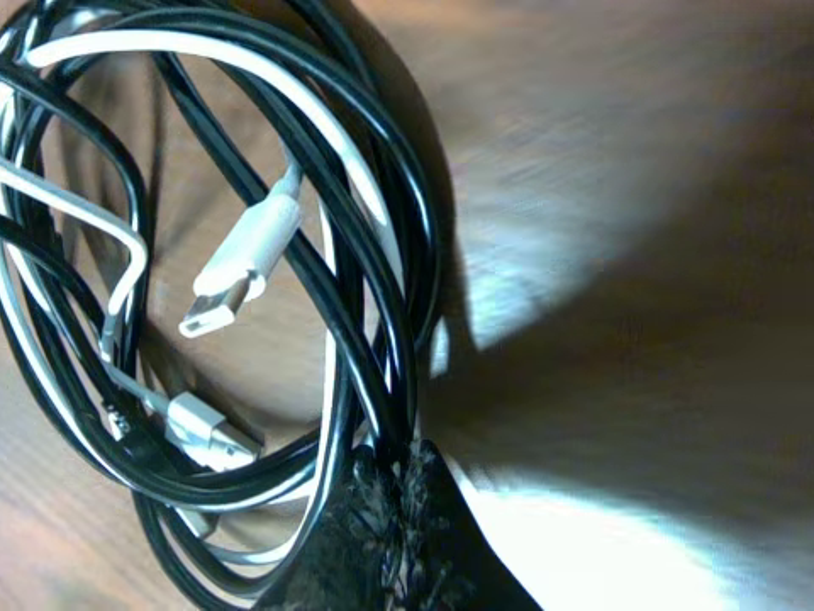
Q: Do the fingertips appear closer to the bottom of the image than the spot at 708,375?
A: yes
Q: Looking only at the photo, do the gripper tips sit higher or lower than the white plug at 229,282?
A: lower
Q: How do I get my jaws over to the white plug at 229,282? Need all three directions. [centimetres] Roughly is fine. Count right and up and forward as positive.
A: [-2, 4, 1]
